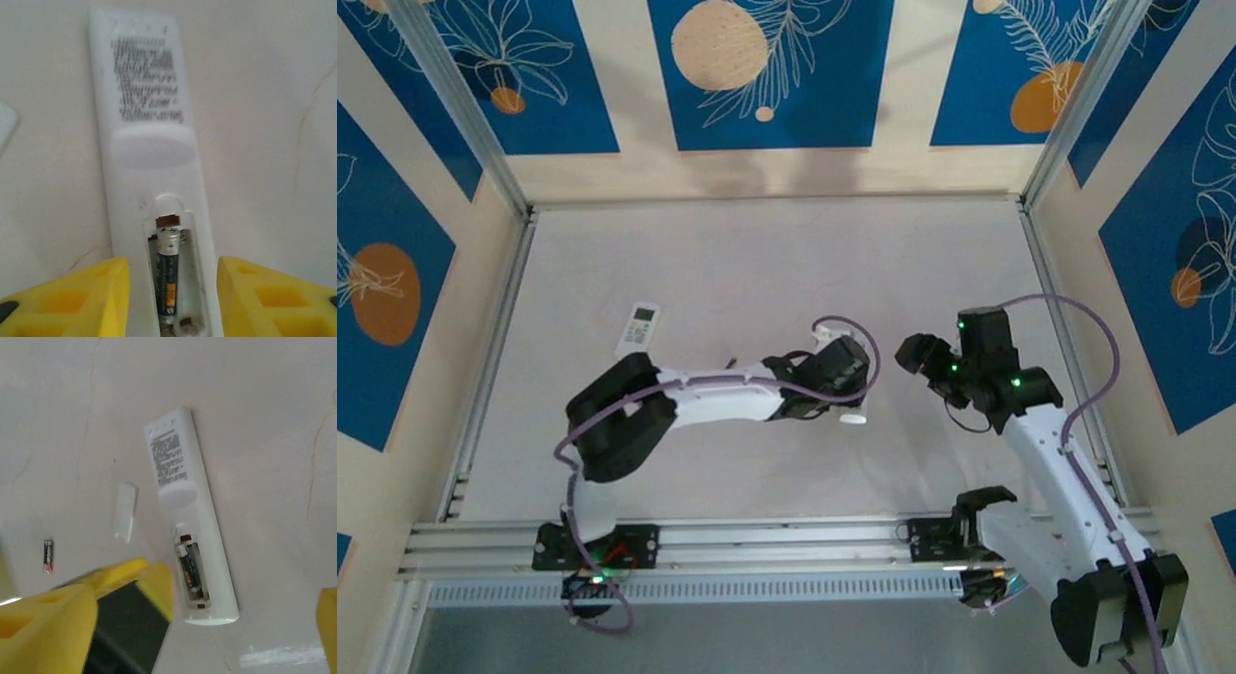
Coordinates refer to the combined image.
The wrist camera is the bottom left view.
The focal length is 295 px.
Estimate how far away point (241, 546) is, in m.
0.24
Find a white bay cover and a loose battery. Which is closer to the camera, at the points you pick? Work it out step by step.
White bay cover: pixel (124, 511), depth: about 30.8 cm
Loose battery: pixel (47, 555), depth: about 38.8 cm
Compare the depths: 30.8 < 38.8
Closer to the camera: white bay cover
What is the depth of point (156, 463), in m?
0.26
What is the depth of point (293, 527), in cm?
21.3
